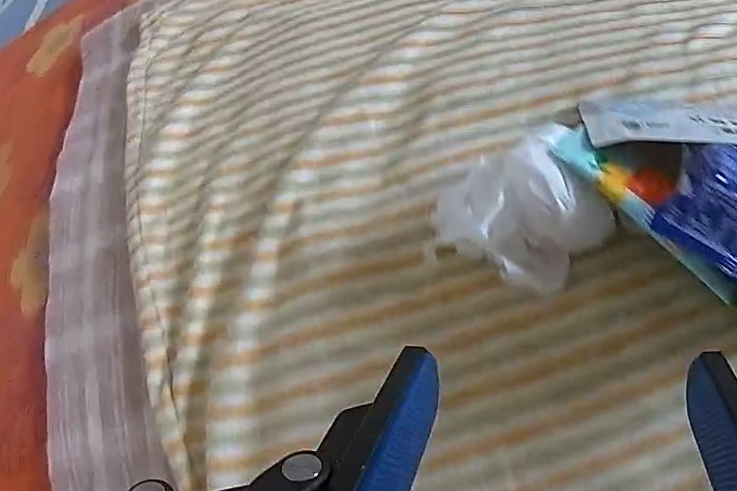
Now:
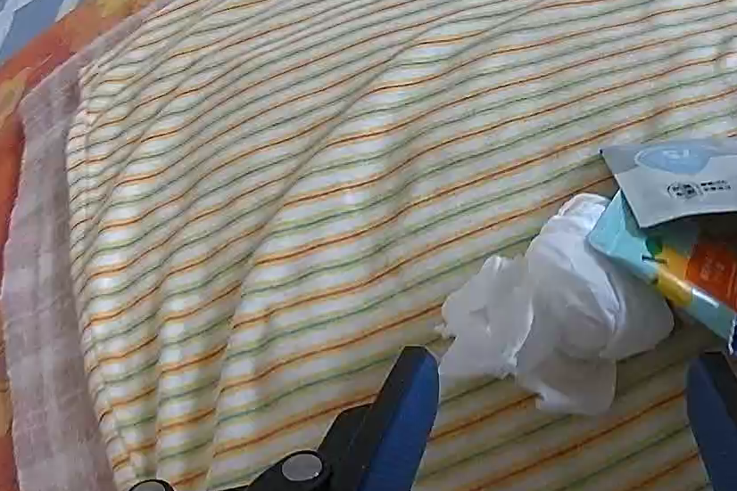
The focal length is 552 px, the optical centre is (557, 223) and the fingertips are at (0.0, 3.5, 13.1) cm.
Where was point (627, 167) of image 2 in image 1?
[593, 111]
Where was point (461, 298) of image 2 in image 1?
[451, 190]
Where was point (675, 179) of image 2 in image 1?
[627, 118]
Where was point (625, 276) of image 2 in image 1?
[575, 175]
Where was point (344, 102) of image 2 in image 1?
[375, 53]
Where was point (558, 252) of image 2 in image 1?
[525, 154]
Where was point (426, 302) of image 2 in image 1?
[425, 201]
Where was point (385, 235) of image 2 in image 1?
[397, 153]
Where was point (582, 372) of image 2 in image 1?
[540, 259]
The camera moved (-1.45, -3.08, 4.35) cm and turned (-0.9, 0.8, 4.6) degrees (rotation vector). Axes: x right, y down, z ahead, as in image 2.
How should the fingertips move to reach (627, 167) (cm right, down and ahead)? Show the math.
Match in image 1: (593, 111)
Lens distortion: small
Without the rotation = (593, 111) rotated by (0.9, -0.8, -4.6) degrees = (576, 100)
Parallax in y = 100 - 167 = -67 px
Pixels from centre = 100 - 223 = -123 px
Depth = (focal length × move down - pixels from centre × move ahead) / parallax = (552 × (-3.08) - (-123) × 4.35) / (-67) = (-1700.16 - (-535.05)) / (-67) = -1165.11 / (-67) = 17.4 cm
Right of the camera = (x - centre x) × depth / focal length = (627 - 557) × 17.4 / 552 = 2.2 cm
Down from the camera = (y - centre y) × depth / focal length = (167 - 223) × 17.4 / 552 = -1.8 cm
From the fingertips = (right, down, depth) - fingertips = (2.2, -1.8, 17.4) - (0.0, 3.5, 13.1) = (2.2, -5.3, 4.3) cm
If I closed now, would that point be between the fingertips? no
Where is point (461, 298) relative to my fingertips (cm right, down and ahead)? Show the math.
Match in image 1: (451, 190)
Lens distortion: small
Without the rotation = (451, 190) rotated by (0.9, -0.8, -4.6) degrees = (440, 190)
Parallax in y = 190 - 298 = -108 px
Pixels from centre = 190 - 223 = -33 px
Depth = (focal length × move down - pixels from centre × move ahead) / parallax = (552 × (-3.08) - (-33) × 4.35) / (-108) = (-1700.16 - (-143.55)) / (-108) = -1556.61 / (-108) = 14.4 cm
Right of the camera = (x - centre x) × depth / focal length = (461 - 557) × 14.4 / 552 = -2.5 cm
Down from the camera = (y - centre y) × depth / focal length = (298 - 223) × 14.4 / 552 = 2.0 cm
From the fingertips = (right, down, depth) - fingertips = (-2.5, 2.0, 14.4) - (0.0, 3.5, 13.1) = (-2.5, -1.5, 1.3) cm
If I closed now, would that point be between the fingertips? no
